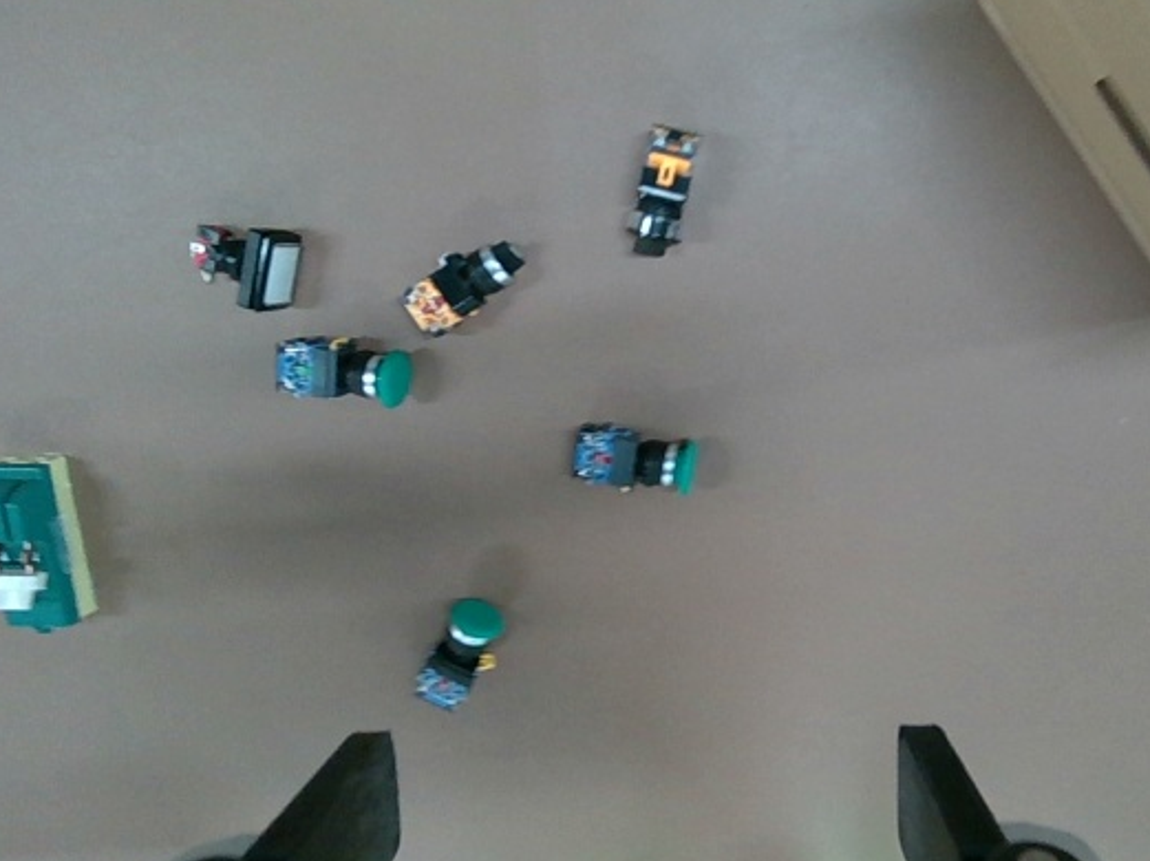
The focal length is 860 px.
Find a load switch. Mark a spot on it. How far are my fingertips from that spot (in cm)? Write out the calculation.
Where the fingertips would meet: pixel (648, 743), depth: about 16.4 cm
Load switch: pixel (40, 541), depth: about 58.0 cm
Forward = object depth - fingertip depth = 58.0 - 16.4 = 41.6 cm
Right of the fingertips: about -44.5 cm
Down from the fingertips: about 1.6 cm
Distance = sqrt(forward^2 + right^2 + down^2) = sqrt(41.6^2 + (-44.5)^2 + 1.6^2) = 60.9 cm
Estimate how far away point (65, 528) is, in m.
0.59
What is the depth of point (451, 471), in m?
0.59
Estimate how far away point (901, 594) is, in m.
0.61
